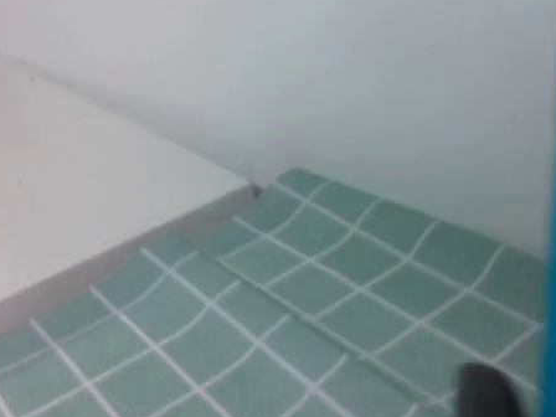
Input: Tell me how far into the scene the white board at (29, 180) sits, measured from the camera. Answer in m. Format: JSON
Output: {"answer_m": 0.628}
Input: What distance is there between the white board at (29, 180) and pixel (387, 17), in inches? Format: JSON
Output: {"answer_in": 13.3}
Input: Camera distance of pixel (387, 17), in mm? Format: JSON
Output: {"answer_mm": 445}
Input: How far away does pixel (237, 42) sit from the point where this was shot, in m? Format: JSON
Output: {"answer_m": 0.566}
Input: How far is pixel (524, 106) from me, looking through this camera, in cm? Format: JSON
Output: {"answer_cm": 40.0}
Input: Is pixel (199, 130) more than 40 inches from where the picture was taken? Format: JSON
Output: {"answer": false}
